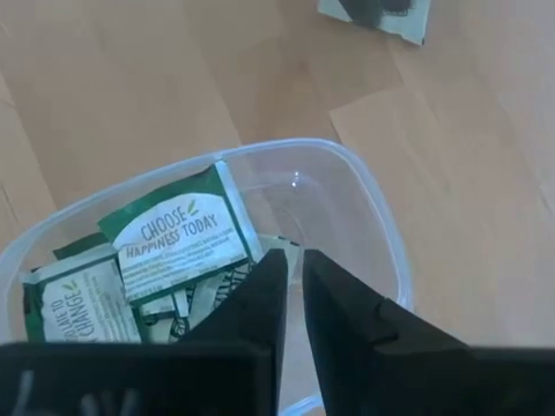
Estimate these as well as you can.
Estimate the distance from the camera to the point at (44, 237).

13.1 cm.

Quick one: depth of the point at (275, 327)?

6.1 cm.

How far from the camera would you say the point at (53, 187) is?

17.1 cm.

Range to the point at (428, 280)?

19.9 cm.

Which is the more distant of the point at (120, 160) and the point at (349, 318)?

The point at (120, 160).

